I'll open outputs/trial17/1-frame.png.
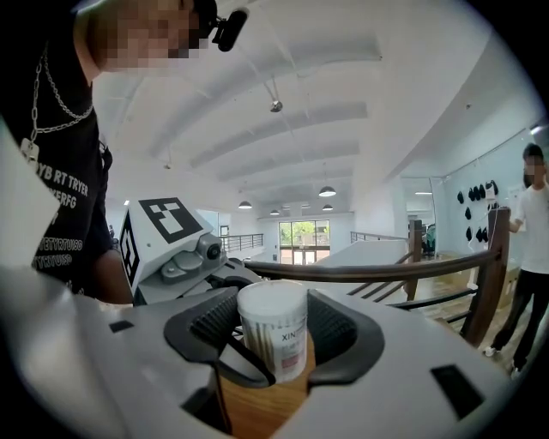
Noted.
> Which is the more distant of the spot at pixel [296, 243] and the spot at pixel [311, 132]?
Farther: the spot at pixel [296, 243]
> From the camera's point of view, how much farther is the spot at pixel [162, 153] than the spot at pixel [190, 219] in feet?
8.8ft farther.
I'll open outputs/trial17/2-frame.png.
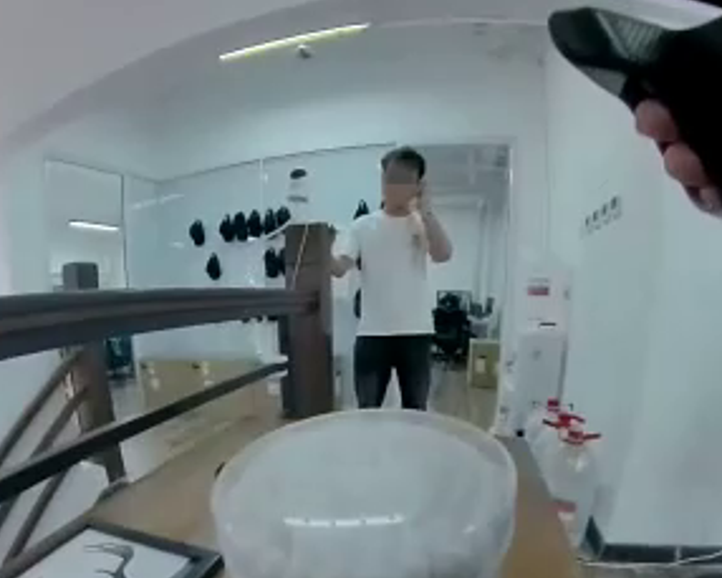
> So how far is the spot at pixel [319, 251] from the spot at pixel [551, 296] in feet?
approx 4.9ft
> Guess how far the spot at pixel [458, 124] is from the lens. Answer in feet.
10.7ft or so.
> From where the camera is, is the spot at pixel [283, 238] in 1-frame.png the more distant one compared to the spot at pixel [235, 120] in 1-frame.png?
Yes.
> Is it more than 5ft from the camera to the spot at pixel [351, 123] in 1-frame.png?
Yes.
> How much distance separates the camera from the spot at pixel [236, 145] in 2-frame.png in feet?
I'd estimate 12.1ft.
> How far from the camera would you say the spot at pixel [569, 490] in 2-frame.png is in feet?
Maybe 4.2ft.
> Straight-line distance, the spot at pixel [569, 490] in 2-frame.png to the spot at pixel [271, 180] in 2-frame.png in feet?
11.1ft
